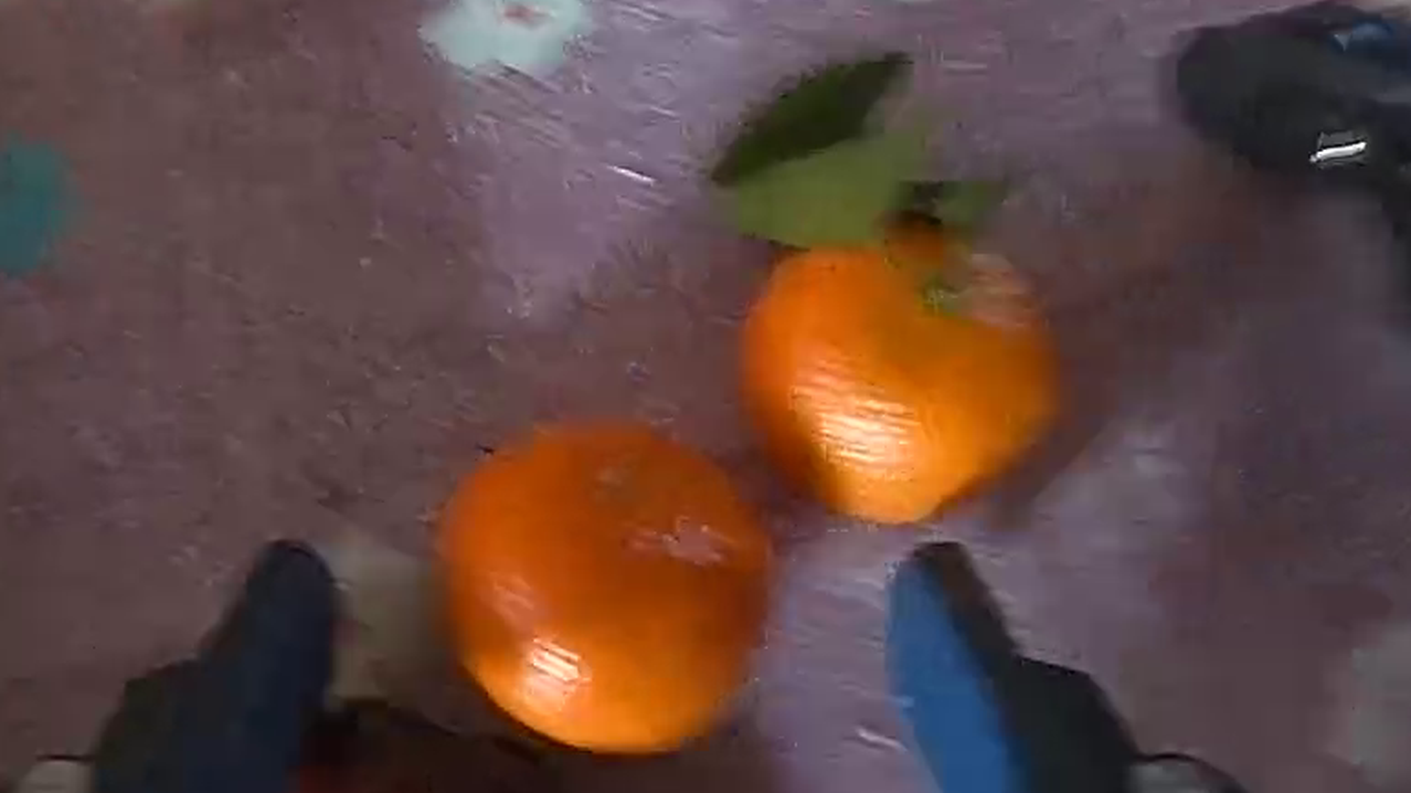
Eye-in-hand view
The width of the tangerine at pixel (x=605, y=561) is 3.2 centimetres.
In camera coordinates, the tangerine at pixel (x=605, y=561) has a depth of 10.5 centimetres.
